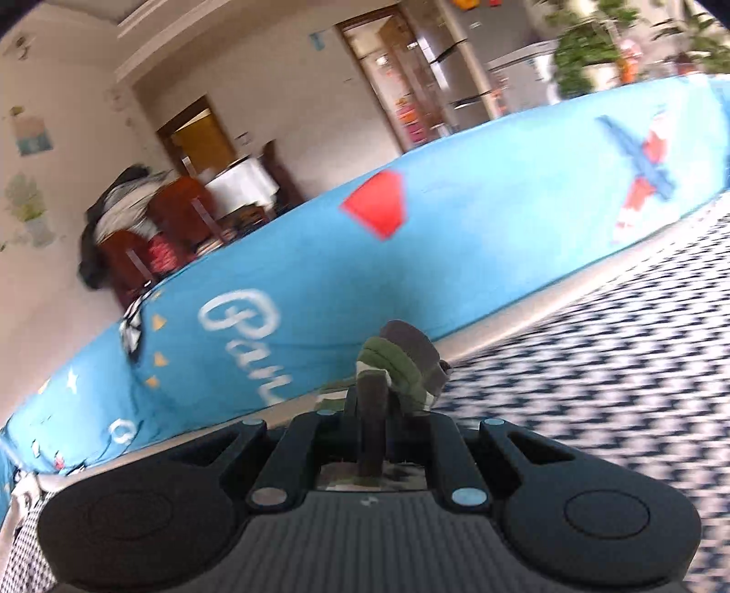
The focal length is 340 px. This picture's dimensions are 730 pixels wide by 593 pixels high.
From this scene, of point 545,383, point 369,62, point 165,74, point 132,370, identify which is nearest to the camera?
point 545,383

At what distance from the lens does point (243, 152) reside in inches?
140.02

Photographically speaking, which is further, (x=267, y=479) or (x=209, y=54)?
(x=209, y=54)

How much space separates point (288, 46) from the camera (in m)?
2.96

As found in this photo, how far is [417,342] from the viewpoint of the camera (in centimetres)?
13.2

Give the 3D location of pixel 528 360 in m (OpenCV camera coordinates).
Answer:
(0.133, 0.036, 0.259)

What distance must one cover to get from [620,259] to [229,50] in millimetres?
4416

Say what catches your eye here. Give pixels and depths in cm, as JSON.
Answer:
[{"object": "striped garment", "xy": [397, 360], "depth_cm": 12.7}]

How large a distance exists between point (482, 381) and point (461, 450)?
20.7cm

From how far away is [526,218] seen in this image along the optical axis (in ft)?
0.96

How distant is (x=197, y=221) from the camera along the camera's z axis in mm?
1441

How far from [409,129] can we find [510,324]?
13.601 feet

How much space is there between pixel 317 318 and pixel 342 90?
13.048 ft

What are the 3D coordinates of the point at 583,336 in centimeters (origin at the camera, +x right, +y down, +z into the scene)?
(18.1, 1.6, 24.5)

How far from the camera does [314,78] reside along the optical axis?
125.97 inches

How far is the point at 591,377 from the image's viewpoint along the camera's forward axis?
0.21 meters

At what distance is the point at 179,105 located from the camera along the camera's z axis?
3071 millimetres

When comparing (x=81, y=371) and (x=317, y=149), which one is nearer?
(x=81, y=371)
